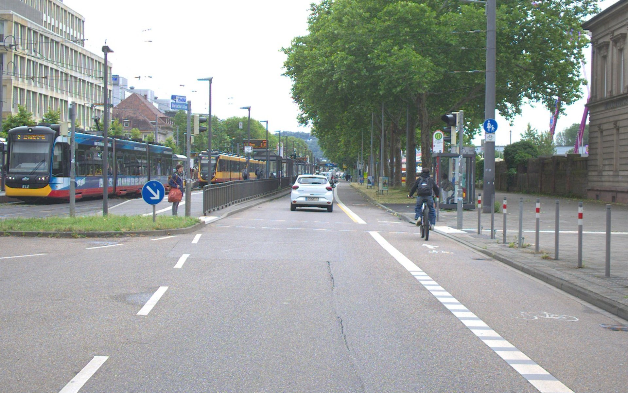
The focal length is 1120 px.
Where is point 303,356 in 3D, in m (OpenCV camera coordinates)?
(-0.07, 1.44, 9.92)

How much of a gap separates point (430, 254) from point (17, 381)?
15526 millimetres

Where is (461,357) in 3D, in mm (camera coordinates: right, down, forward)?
(1339, 1469, 10051)

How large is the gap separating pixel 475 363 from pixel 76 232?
16421 millimetres

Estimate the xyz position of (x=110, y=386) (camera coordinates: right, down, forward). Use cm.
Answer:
(-148, 141, 823)

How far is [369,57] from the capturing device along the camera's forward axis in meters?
61.0

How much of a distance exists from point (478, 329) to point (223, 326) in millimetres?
2743

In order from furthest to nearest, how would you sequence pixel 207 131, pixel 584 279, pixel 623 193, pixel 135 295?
pixel 623 193
pixel 207 131
pixel 584 279
pixel 135 295

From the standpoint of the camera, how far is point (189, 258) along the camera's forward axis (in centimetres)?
2038

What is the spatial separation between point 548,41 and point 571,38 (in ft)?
13.4

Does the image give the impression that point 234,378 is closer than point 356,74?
Yes

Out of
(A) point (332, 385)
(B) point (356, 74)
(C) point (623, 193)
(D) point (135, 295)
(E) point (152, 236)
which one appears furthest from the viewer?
(B) point (356, 74)

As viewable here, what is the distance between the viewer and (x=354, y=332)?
11.6 metres

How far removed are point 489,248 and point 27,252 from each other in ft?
33.7

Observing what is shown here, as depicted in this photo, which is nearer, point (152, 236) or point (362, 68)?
point (152, 236)

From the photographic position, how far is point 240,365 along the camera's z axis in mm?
9279

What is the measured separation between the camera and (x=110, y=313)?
12.4 meters

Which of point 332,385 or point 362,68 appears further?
point 362,68

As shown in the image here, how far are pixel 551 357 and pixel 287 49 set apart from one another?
58.7 m

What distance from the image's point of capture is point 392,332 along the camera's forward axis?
11754 millimetres

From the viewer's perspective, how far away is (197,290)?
594 inches

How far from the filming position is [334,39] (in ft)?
211

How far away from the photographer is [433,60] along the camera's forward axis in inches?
2300
